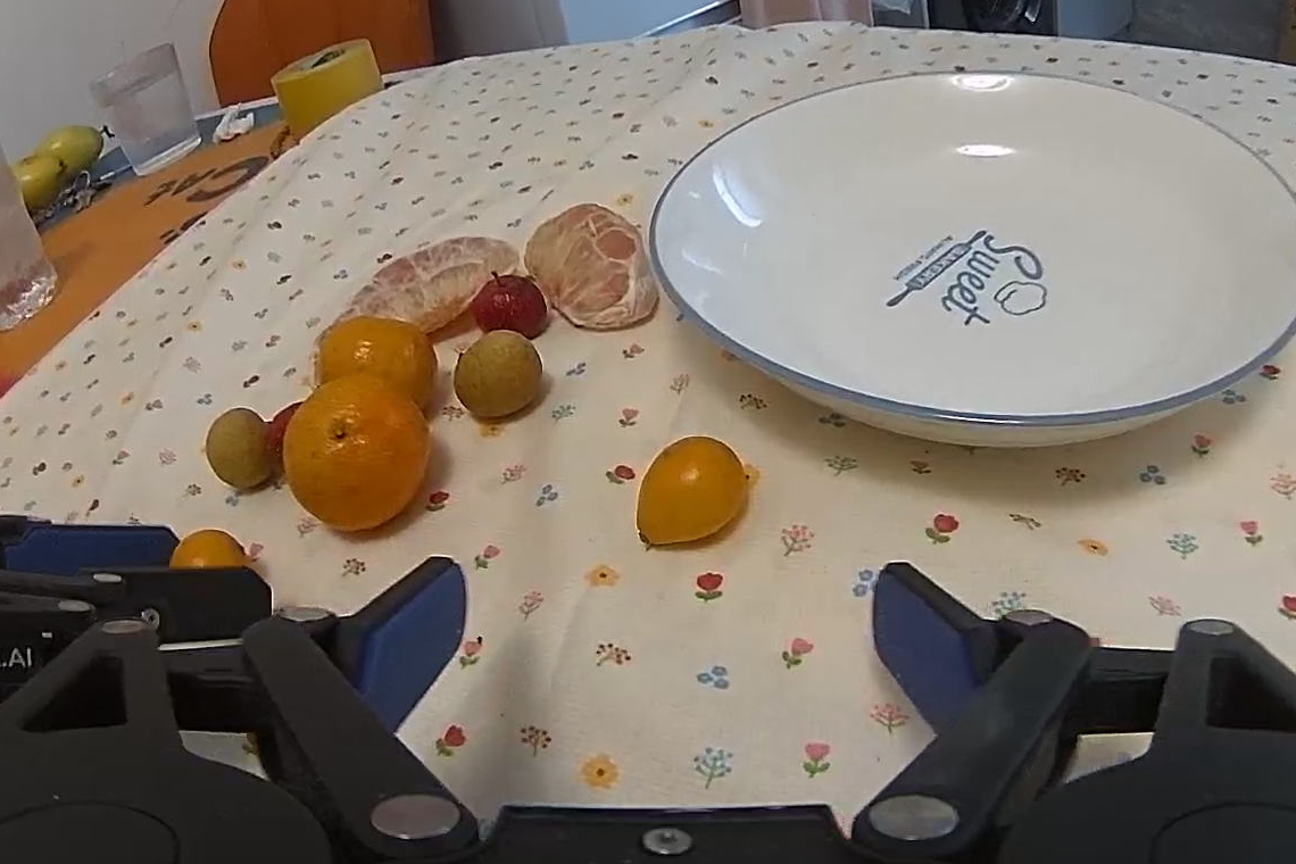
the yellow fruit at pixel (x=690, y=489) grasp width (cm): 2.7
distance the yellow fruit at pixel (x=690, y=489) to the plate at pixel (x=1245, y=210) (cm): 20.0
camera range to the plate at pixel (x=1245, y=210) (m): 0.225
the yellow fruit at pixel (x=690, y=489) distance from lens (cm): 20.0
